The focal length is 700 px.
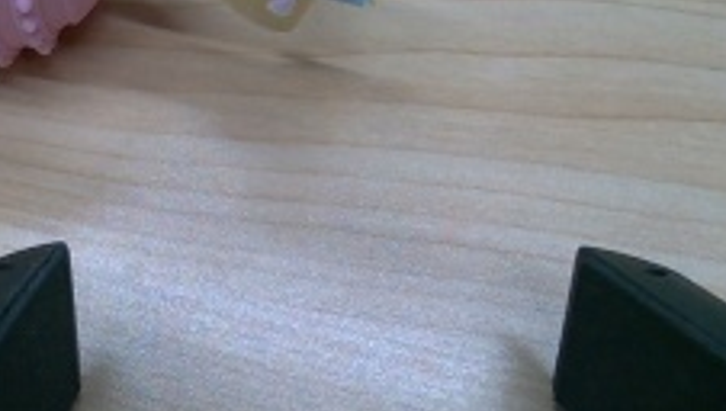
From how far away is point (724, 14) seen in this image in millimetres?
161

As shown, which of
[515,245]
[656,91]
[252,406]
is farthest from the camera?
[656,91]

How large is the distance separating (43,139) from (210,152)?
0.03 meters

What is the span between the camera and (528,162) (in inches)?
5.24

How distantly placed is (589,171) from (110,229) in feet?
0.28

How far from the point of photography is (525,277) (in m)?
0.12

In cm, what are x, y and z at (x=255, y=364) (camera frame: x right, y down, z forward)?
(-1.7, 2.4, 10.4)

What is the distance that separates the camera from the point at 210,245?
11.5 centimetres

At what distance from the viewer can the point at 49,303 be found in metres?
0.07

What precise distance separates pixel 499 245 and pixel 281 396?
1.80 inches

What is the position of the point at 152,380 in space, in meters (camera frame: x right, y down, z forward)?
(-0.032, 0.026, 0.101)

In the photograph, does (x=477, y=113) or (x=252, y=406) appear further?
(x=477, y=113)

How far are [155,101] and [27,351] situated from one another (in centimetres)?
7.0

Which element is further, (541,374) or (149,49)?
(149,49)

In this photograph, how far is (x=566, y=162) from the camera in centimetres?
13.4

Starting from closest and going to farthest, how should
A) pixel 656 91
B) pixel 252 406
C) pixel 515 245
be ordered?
1. pixel 252 406
2. pixel 515 245
3. pixel 656 91

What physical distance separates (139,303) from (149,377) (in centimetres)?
1.3

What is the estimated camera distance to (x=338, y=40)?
0.14 meters

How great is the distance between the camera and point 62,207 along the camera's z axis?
0.375 feet

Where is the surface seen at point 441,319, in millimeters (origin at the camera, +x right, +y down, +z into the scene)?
(12, 18, 113)

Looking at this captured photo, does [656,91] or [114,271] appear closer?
[114,271]

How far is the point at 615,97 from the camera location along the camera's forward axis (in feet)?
0.47

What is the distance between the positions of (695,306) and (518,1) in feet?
0.31
